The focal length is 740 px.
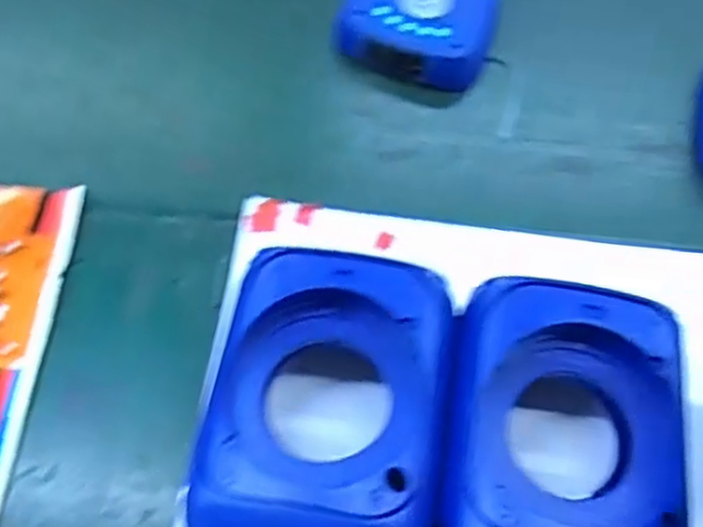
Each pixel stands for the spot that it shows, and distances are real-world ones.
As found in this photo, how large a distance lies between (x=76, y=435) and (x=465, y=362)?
12.48 inches

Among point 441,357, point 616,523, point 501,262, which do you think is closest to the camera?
point 616,523

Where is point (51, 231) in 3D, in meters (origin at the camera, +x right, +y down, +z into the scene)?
(-0.270, -0.029, 0.676)

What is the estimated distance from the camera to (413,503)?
48.0cm

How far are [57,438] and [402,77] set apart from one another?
47.4 cm

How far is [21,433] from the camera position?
0.593 meters

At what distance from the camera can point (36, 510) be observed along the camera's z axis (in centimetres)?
56.7

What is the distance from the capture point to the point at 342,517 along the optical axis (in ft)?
1.554

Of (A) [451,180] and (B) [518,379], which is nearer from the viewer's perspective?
(B) [518,379]

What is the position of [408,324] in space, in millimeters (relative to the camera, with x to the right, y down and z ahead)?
(42, 45, 540)

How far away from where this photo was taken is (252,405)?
1.754 feet

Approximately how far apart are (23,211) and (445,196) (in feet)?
1.323

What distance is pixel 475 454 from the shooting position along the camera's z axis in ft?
1.643

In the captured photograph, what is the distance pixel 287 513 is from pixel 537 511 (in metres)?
0.166

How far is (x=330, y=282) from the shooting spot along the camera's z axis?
55.1 centimetres

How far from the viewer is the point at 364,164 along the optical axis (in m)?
0.765

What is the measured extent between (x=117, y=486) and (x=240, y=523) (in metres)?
0.148

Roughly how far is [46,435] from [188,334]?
0.136m

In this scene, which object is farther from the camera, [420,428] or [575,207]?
[575,207]

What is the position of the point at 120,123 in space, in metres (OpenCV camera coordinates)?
(-0.226, -0.136, 0.733)

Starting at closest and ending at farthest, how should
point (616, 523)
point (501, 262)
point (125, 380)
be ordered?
1. point (616, 523)
2. point (125, 380)
3. point (501, 262)

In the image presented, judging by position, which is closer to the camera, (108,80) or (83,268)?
(83,268)

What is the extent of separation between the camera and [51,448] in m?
0.591
